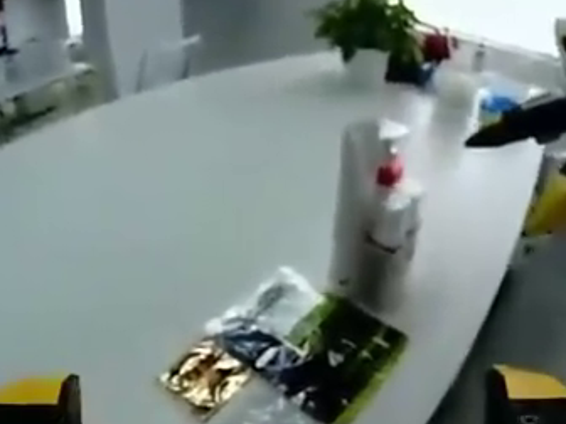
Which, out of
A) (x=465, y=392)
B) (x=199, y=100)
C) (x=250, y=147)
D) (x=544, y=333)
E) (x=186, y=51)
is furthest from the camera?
(x=186, y=51)

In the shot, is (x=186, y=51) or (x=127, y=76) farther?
(x=127, y=76)

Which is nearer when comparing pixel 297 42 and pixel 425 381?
pixel 425 381

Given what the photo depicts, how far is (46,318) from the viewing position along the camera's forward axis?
0.322 metres

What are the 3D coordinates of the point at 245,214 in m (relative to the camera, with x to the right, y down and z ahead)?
(-0.051, 0.003, 0.483)

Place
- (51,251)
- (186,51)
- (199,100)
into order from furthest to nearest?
(186,51)
(199,100)
(51,251)

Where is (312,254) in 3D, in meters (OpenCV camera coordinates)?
(0.034, 0.050, 0.413)

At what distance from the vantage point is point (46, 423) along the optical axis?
6.5 cm

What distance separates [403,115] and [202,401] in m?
0.800

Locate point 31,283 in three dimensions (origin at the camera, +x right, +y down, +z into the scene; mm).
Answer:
(-320, 88, 366)

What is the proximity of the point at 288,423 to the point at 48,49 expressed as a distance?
3.214 m

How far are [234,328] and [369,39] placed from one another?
93.5 centimetres

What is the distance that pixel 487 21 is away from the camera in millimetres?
1705

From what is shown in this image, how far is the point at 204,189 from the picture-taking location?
0.542 metres

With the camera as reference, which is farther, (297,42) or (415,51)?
(297,42)

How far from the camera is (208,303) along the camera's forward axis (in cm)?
35.1

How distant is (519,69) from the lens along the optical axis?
5.267 ft

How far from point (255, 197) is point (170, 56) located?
102.4 cm

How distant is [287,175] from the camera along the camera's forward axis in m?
0.573

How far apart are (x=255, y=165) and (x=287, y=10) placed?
244.2 centimetres

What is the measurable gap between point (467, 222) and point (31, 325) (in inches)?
22.52

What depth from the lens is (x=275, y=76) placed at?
119.1 centimetres

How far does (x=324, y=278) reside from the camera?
0.379m
